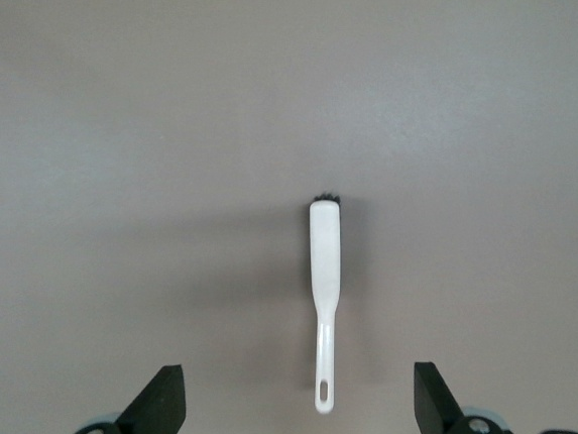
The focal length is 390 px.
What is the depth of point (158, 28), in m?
0.518
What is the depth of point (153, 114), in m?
0.539
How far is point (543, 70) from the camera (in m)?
0.498
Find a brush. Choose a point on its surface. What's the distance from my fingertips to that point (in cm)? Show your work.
Where the fingertips would meet: pixel (299, 369), depth: about 16.4 cm
Brush: pixel (325, 296), depth: about 53.5 cm
Ahead = object depth - fingertip depth = 53.5 - 16.4 = 37.1 cm
Right of the fingertips: about 1.1 cm
Down from the fingertips: about 3.4 cm
Straight-line distance = sqrt(ahead^2 + right^2 + down^2) = sqrt(37.1^2 + 1.1^2 + 3.4^2) = 37.3 cm
